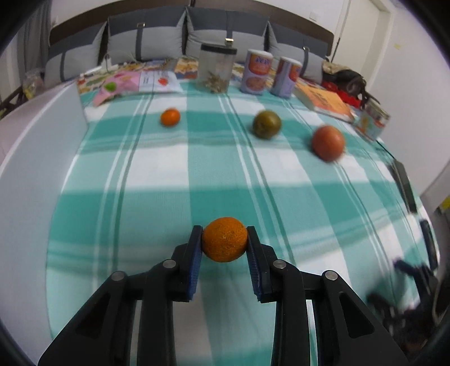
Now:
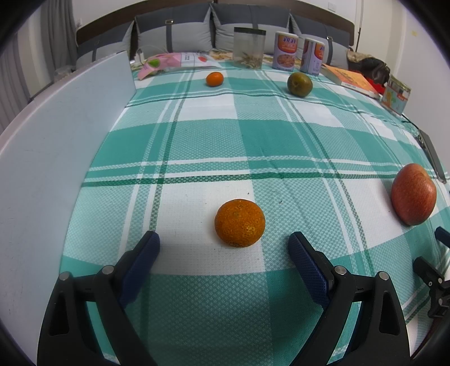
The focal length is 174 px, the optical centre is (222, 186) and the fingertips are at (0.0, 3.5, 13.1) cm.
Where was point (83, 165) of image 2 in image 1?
[42, 237]
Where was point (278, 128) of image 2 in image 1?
[233, 201]
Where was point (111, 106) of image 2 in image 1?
[60, 156]
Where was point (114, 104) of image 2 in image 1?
[63, 152]
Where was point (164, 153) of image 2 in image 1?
[113, 240]
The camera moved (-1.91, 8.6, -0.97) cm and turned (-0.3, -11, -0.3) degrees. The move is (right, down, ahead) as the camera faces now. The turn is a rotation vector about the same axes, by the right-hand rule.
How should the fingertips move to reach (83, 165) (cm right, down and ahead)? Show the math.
Match in image 1: (42, 237)
Lens distortion: too large to triangulate
Depth ≈ 15.0 cm
Right of the camera ≈ -15.8 cm
Down from the camera ≈ -2.4 cm
Offset = (right, down, depth) - fingertips = (-15.8, -2.4, 15.0) - (0.0, 3.5, 13.1) = (-15.8, -5.9, 1.9) cm
Is that point where the fingertips would close? no
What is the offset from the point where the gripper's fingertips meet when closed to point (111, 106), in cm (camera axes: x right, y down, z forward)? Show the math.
Match in image 1: (60, 156)
Lens distortion: too large to triangulate
Depth ≈ 20.4 cm
Right of the camera ≈ -16.9 cm
Down from the camera ≈ -12.1 cm
Offset = (right, down, depth) - fingertips = (-16.9, -12.1, 20.4) - (0.0, 3.5, 13.1) = (-16.9, -15.6, 7.3) cm
Is that point where the fingertips would close? no
